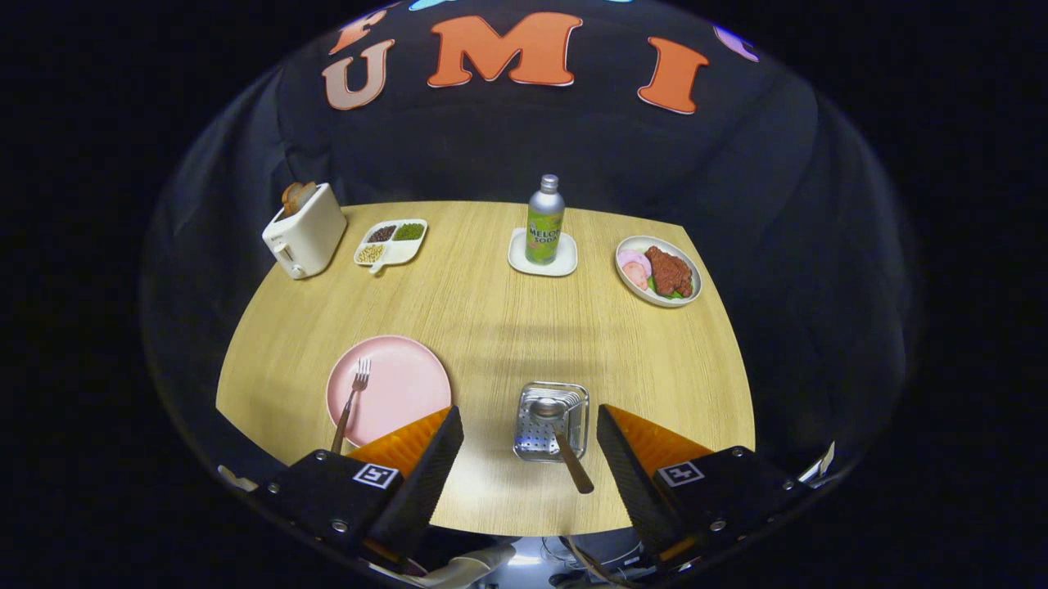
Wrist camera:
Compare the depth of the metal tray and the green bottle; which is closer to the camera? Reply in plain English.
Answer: The metal tray is closest.
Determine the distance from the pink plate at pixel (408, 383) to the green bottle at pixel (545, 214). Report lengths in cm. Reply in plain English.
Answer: Roughly 35.5 centimetres in a straight line.
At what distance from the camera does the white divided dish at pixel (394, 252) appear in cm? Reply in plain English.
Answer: Approximately 49.3 centimetres.
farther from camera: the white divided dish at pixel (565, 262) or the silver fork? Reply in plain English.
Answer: The white divided dish, it's more distant.
